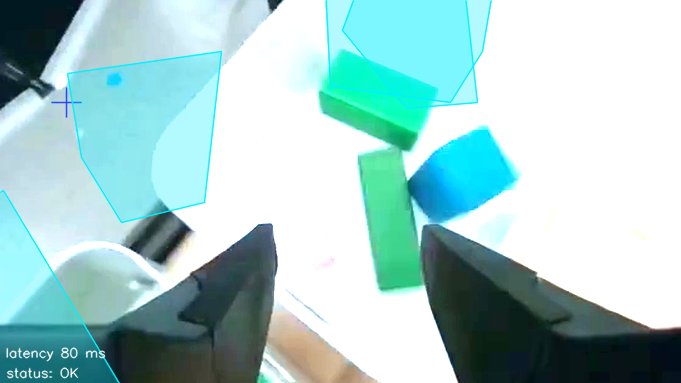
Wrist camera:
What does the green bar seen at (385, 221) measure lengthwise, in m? ~0.073 m
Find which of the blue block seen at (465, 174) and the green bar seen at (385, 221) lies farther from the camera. the green bar
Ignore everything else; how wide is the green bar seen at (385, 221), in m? ~0.024 m
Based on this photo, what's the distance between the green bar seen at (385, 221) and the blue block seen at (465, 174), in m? ~0.050 m
